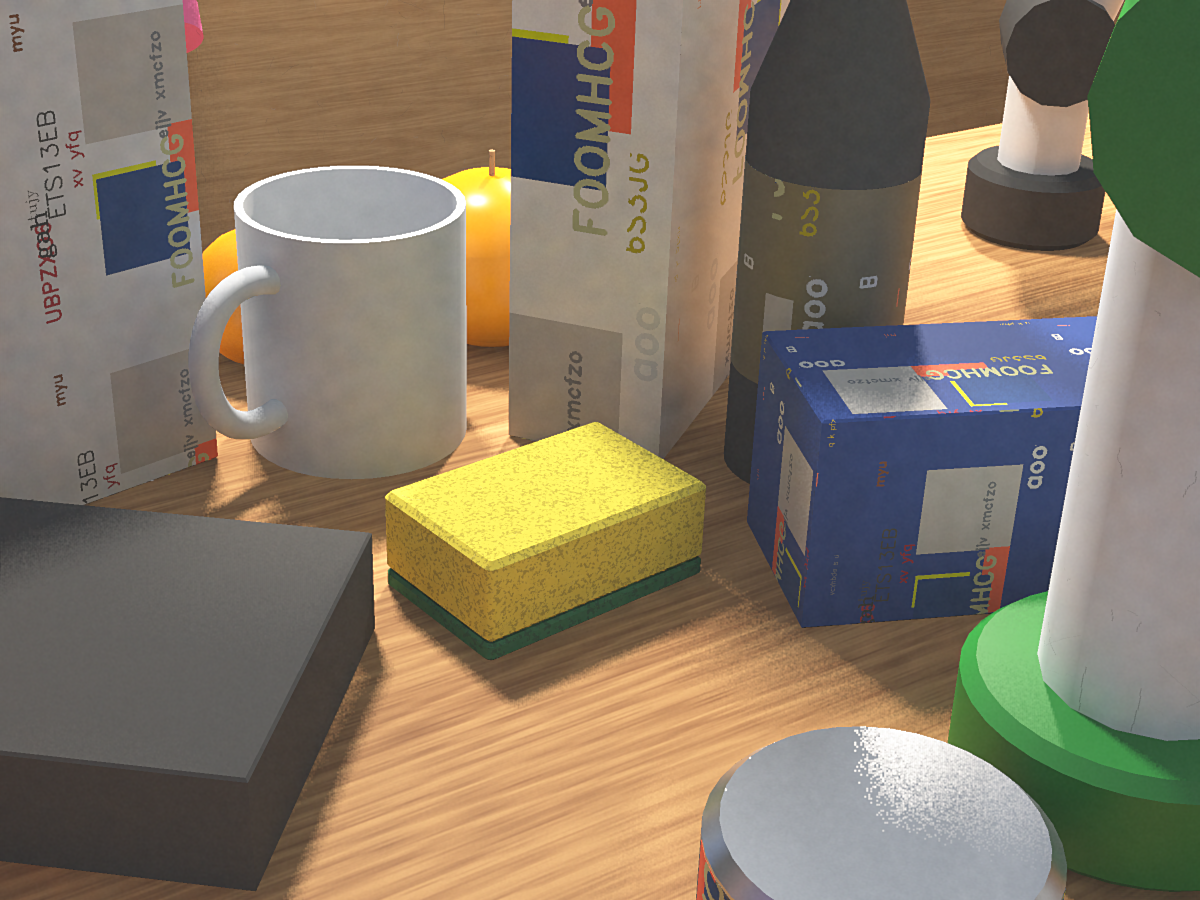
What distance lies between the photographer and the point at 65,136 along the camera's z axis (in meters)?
0.543

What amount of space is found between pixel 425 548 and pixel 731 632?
98 millimetres

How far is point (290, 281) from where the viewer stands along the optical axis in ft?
1.934

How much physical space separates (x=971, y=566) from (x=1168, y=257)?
18.6 centimetres

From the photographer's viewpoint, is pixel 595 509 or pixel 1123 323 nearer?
pixel 1123 323

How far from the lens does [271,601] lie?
1.586 feet

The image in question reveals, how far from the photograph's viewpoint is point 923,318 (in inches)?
30.28

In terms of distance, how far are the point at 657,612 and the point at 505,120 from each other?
690 millimetres

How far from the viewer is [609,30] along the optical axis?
571 mm

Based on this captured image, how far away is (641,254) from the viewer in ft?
1.974

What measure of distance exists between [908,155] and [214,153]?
60.9 cm

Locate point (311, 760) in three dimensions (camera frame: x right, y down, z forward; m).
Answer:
(-0.078, 0.084, 0.472)

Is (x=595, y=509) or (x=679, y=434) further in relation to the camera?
(x=679, y=434)

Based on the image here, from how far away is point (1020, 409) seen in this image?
521 millimetres

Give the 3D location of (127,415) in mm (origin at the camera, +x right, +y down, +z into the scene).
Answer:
(-162, -12, 597)

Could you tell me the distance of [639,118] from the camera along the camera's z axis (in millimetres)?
580

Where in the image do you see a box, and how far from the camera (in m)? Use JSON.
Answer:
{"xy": [915, 464], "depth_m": 0.523}

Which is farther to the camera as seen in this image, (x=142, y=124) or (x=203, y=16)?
(x=203, y=16)
